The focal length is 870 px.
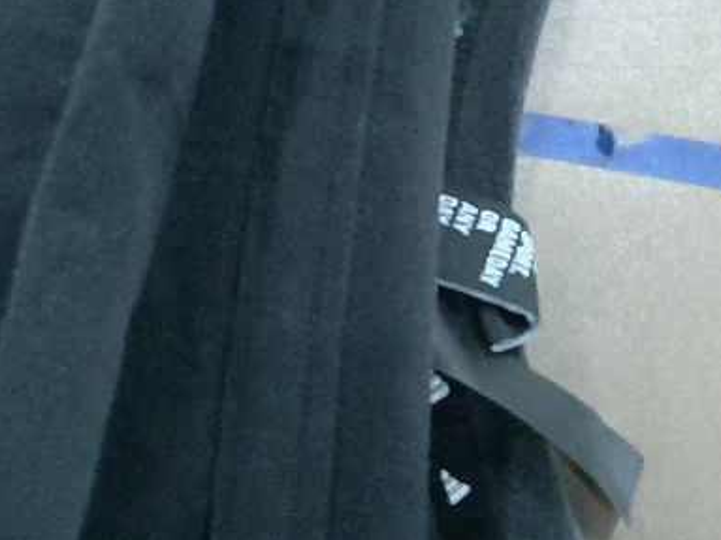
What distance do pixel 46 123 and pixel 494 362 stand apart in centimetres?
9.6

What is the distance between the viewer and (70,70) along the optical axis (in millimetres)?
170

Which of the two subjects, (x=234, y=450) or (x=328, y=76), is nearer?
(x=234, y=450)

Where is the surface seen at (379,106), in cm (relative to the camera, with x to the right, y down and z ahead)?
(0.4, -3.1, 16.7)

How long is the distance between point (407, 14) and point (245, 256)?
6.0cm

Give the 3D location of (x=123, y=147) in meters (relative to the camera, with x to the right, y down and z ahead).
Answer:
(-0.042, -0.022, 0.152)

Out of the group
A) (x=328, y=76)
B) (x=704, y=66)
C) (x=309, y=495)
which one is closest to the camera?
(x=309, y=495)

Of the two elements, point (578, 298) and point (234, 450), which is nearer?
point (234, 450)

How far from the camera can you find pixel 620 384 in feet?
0.563

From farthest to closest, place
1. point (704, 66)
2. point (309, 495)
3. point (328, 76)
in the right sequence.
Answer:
point (704, 66)
point (328, 76)
point (309, 495)

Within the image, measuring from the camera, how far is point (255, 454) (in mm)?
146

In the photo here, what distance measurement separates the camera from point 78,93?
152 mm

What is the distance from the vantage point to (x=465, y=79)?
180 mm

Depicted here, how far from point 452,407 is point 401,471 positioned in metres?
0.020

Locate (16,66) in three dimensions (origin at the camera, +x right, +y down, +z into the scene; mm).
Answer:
(-68, -40, 170)

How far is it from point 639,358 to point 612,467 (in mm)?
24

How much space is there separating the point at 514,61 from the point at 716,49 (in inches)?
1.88

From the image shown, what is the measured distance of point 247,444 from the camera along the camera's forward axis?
0.147m

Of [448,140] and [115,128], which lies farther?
[448,140]

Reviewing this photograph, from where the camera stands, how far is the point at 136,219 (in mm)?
152

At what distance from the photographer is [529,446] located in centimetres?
16.0

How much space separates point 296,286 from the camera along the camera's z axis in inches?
6.12

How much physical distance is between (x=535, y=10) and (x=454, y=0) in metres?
0.018
